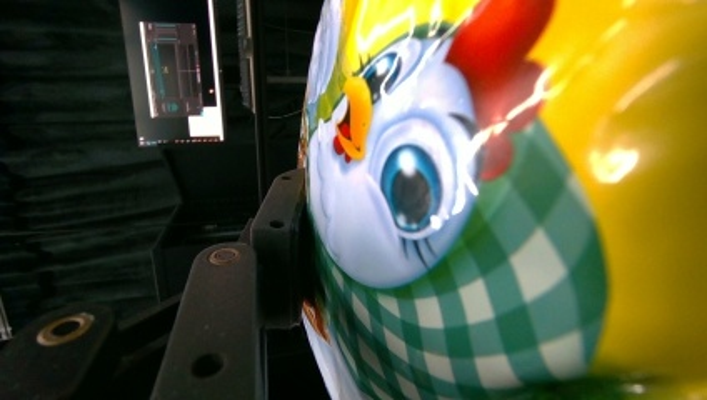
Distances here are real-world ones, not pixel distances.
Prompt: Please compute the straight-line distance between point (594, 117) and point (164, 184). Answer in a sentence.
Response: The distance is about 231.9 cm.

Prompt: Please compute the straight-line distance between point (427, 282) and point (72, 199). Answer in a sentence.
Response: The distance is about 250.1 cm.

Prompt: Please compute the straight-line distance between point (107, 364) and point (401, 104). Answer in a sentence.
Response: The distance is about 6.9 cm.

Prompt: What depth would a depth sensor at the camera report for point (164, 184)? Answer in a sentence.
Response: I'd say 207.4 cm.

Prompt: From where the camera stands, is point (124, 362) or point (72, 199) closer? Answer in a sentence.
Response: I'd say point (124, 362).

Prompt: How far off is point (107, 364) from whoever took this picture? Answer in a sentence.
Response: Its depth is about 6.3 cm.

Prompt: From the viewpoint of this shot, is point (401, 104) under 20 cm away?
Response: yes

